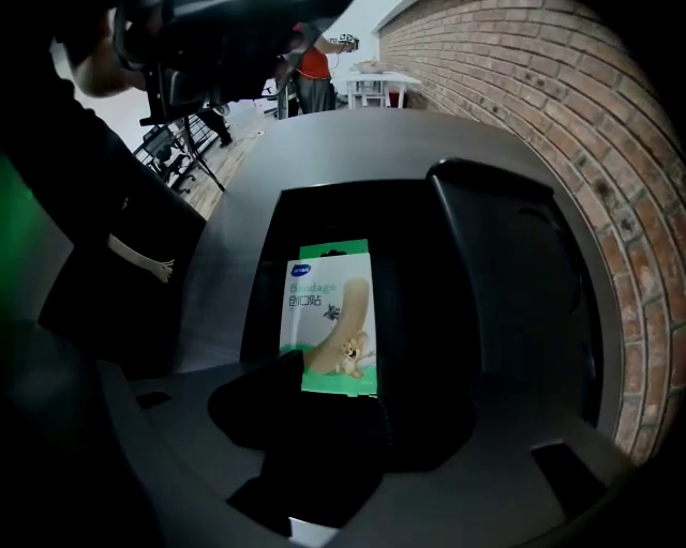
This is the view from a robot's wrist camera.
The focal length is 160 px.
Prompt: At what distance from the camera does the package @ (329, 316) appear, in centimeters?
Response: Approx. 10.7 centimeters.

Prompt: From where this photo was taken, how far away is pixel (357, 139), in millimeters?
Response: Approx. 252 millimeters.

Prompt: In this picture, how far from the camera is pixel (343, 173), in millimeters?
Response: Approx. 212 millimeters.

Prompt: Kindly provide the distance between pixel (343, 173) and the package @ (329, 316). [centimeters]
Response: Approx. 20.1 centimeters.

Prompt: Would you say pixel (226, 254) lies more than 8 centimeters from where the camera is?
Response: Yes.

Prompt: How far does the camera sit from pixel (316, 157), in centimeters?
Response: Approx. 23.9 centimeters.

